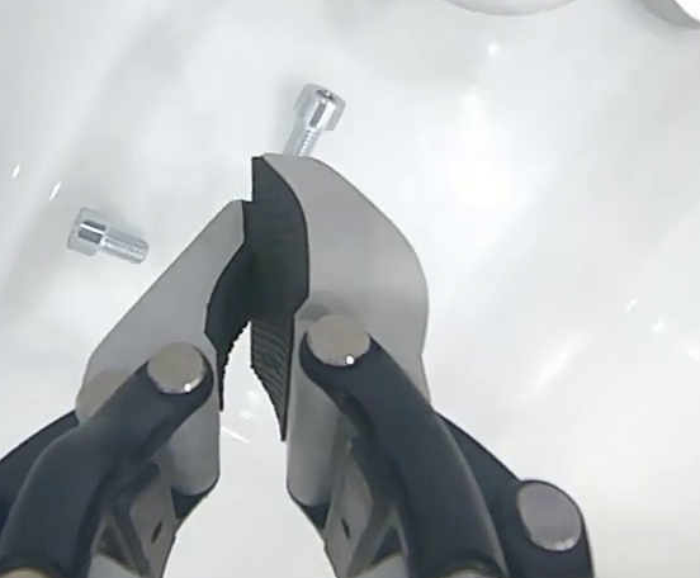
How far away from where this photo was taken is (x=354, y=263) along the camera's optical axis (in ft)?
0.321

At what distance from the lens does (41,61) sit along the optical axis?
0.474 feet

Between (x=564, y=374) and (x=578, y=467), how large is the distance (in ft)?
0.135

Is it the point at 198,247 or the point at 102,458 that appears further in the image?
the point at 198,247

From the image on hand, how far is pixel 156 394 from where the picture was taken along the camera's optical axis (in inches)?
3.20

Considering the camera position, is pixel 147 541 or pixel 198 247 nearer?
pixel 147 541

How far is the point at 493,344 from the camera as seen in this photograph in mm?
210

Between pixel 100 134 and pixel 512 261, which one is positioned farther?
pixel 512 261

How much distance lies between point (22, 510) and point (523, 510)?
53mm

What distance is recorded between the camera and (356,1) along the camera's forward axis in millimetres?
153

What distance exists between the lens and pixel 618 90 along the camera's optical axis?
177 millimetres

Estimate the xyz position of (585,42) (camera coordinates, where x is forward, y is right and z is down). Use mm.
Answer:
(169, 66, -67)

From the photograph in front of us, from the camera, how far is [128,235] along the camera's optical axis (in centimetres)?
17.1

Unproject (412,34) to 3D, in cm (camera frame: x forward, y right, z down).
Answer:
(15.9, 1.7, -6.7)

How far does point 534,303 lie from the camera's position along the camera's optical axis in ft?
0.674

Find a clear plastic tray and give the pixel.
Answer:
(624, 288)

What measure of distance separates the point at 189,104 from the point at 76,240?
49 mm

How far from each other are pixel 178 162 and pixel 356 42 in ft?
0.194
